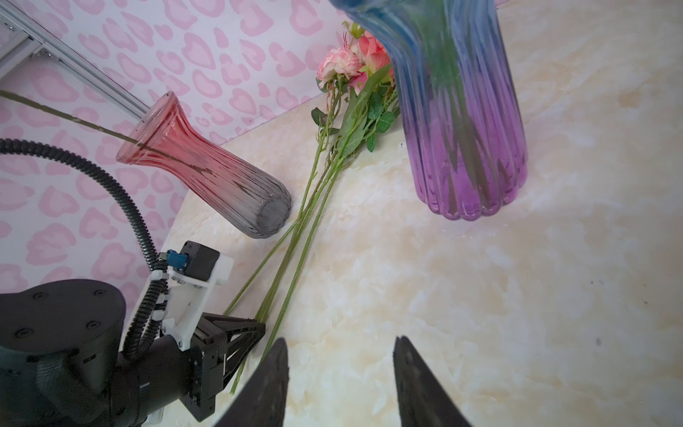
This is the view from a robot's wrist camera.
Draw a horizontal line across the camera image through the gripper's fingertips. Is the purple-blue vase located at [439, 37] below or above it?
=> above
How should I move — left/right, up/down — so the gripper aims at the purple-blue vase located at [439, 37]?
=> right 55 mm, up 109 mm
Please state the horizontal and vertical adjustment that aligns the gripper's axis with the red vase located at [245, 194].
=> left 135 mm, down 48 mm
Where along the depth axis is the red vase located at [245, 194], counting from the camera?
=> ~354 mm
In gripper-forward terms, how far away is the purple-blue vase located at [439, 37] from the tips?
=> ~91 mm
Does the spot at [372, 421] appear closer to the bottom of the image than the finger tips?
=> yes
